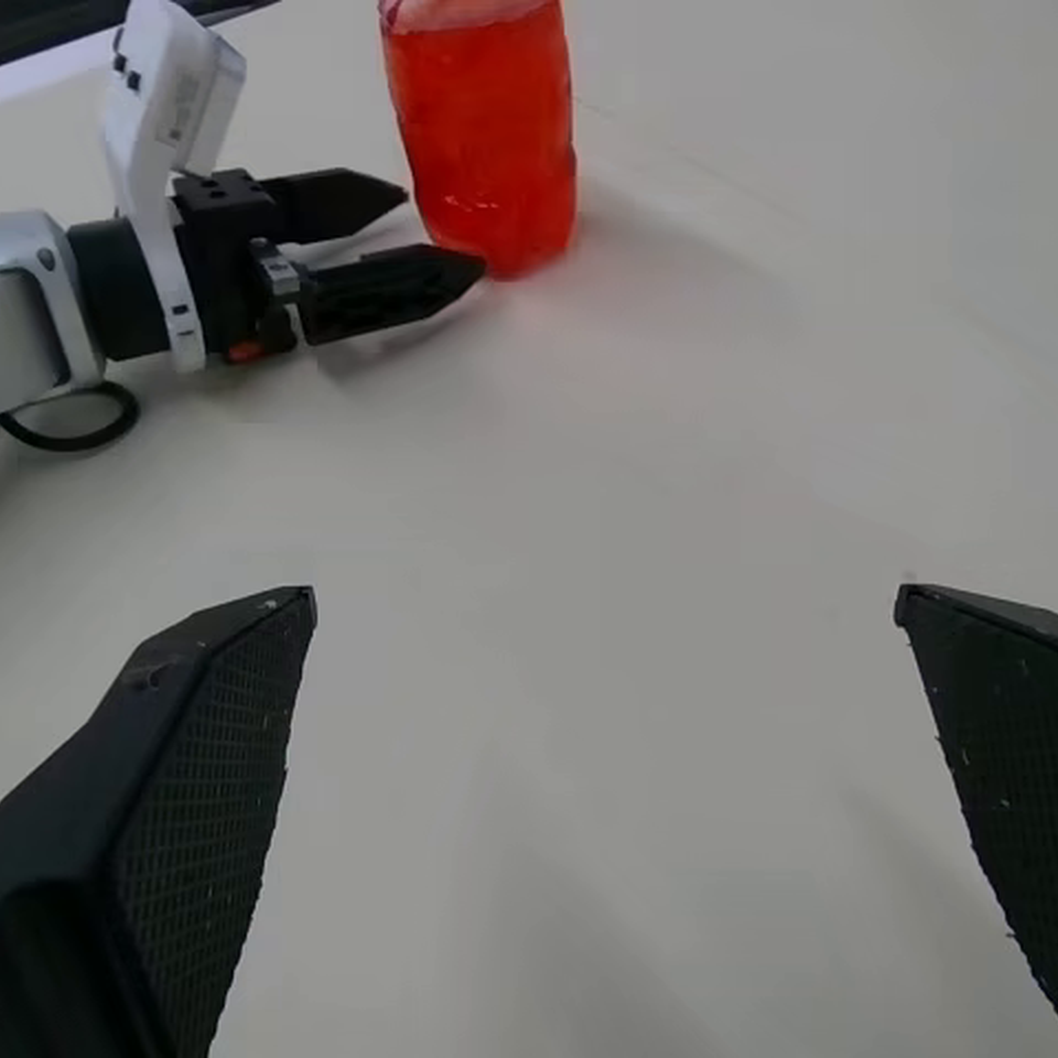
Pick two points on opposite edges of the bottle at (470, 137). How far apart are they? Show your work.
True size ≈ 6.6 cm
Edge pixels: (405, 143), (572, 129)
Size in pixels = √((572 - 405)² + (143 - 129)²) = 168 px
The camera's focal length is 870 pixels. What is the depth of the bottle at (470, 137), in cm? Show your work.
Depth = focal length · true size / size in pixels = 870 · 6.6 / 168 = 34.2 cm
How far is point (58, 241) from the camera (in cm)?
28.5
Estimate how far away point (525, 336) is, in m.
0.354
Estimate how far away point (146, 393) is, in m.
0.349
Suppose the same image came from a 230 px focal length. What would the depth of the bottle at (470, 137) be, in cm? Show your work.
Depth = focal length · true size / size in pixels = 230 · 6.6 / 168 = 9.0 cm
